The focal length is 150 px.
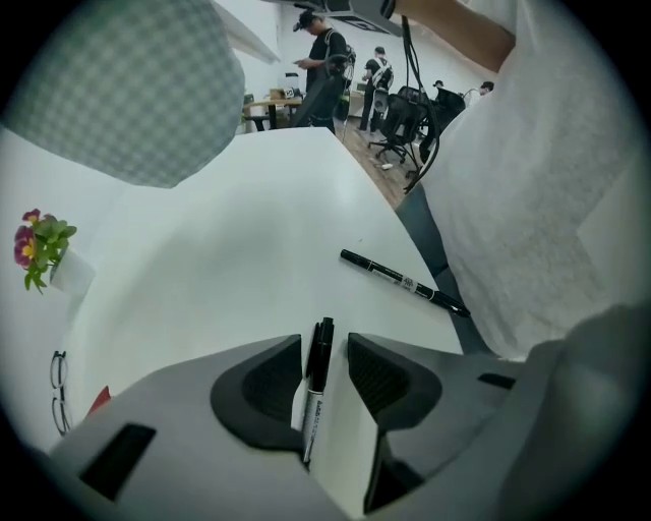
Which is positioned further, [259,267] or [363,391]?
[259,267]

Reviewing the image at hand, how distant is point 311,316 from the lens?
13.0 cm

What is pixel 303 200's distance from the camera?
0.20 m

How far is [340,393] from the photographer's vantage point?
0.10 m

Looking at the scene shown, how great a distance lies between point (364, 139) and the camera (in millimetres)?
1748

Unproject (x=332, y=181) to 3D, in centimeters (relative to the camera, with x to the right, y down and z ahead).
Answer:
(1.3, -12.1, 22.0)

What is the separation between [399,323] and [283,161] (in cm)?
30.1

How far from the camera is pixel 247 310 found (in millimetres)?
129

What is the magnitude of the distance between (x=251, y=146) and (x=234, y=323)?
359mm

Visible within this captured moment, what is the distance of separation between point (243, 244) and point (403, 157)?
2014 mm

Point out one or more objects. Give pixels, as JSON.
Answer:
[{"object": "black pen", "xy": [317, 371]}]

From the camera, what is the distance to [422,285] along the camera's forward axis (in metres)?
0.14

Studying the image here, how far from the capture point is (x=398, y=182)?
132.5 cm

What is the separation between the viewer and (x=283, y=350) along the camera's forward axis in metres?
0.08

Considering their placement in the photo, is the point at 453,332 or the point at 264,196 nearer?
the point at 453,332

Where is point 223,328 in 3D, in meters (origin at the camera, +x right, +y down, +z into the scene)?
(-0.092, 0.062, 0.119)

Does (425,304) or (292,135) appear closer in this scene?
(425,304)

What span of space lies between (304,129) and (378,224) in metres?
0.36
